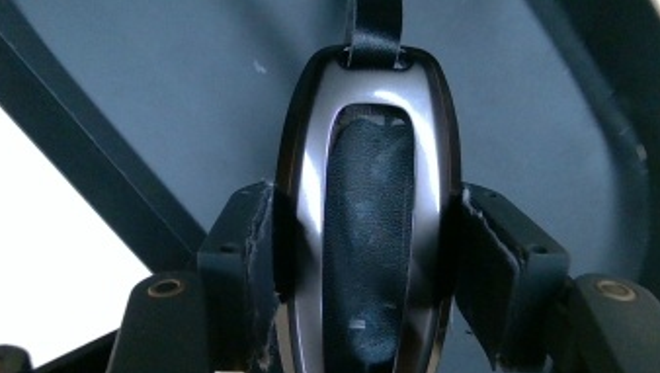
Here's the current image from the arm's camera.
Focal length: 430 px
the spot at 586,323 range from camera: 60 mm.
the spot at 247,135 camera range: 140 mm.
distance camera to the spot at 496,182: 154 mm.
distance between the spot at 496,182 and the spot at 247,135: 90 mm.
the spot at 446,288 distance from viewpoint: 87 mm.
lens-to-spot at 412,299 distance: 84 mm.
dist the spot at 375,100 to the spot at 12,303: 142 mm.
